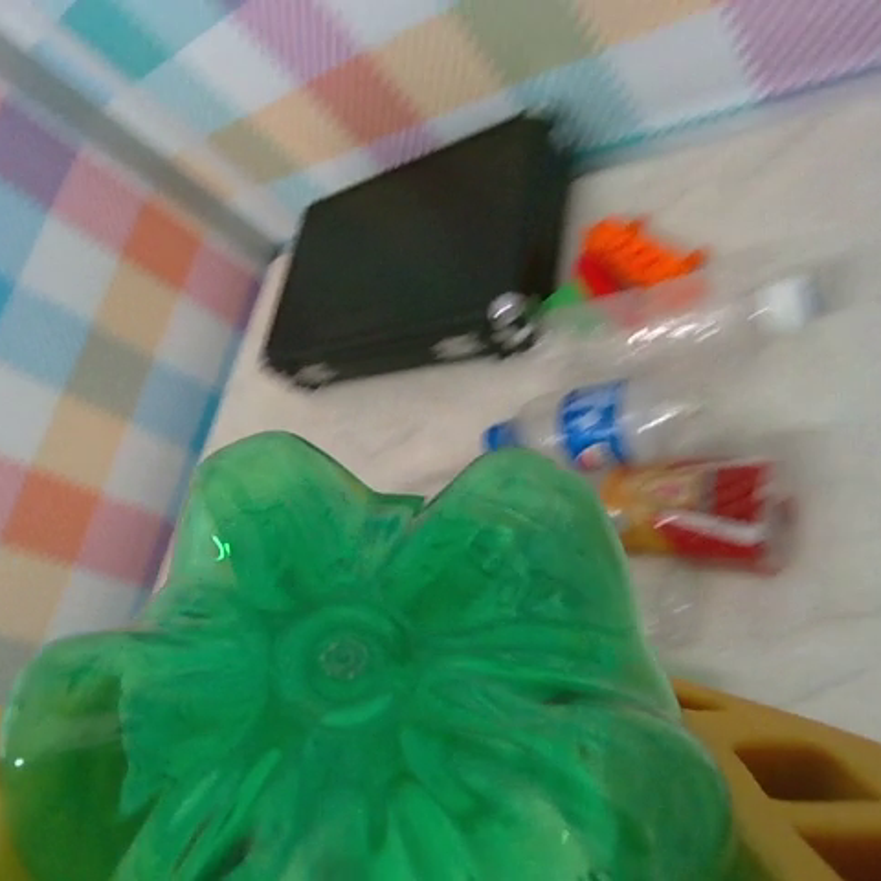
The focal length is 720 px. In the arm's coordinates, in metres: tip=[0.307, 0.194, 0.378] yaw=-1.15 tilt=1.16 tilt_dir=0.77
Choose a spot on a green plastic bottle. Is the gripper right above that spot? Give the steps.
Green plastic bottle: pixel (368, 687)
Where the gripper would land: (871, 853)
Error right in the picture ~ 0.020 m (measured parallel to the ground, though from here the point appears left of the landing spot)
Error up in the picture ~ -0.005 m (measured parallel to the ground, though from here the point appears above the landing spot)
Picture right, in the arm's axes = (cos(yaw), sin(yaw)) = (cos(-1.15), sin(-1.15)) = (0.408, -0.913)
Picture up, in the arm's axes = (-sin(yaw), cos(yaw)) = (0.913, 0.408)
Move = error right * picture right + error up * picture up = 0.020 * (0.408, -0.913) + (-0.005) * (0.913, 0.408) = (0.004, -0.020) m
Goal = tip + move = (0.307, 0.194) + (0.004, -0.020) = (0.311, 0.174) m
Distance to move = sqrt(0.004**2 + (-0.020)**2) = 0.02040 m
Lined up (within 0.02 m)? 0.02040 >= 0.02, so no
